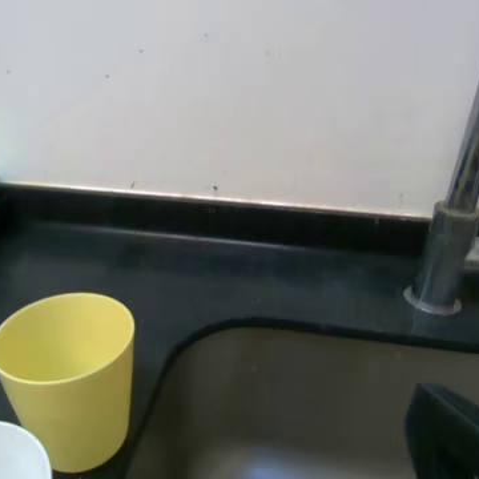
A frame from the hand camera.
Prompt: Is the yellow cup located at (60, 350) to the gripper's left or to its right?
Response: left

Prompt: What advance is still needed to bring the fingertips level with the faucet located at (459, 253) (cm)? Roughly is fine.
Response: 25

Prompt: lateral offset of the faucet located at (459, 253) from the gripper fingers (cm)? Roughly is fine.
Response: right by 22

Prompt: If the hand keeps moving straight where it points, how far until the fingertips are level with the yellow cup located at (60, 350) (cm)? Roughly is fine.
Response: 14

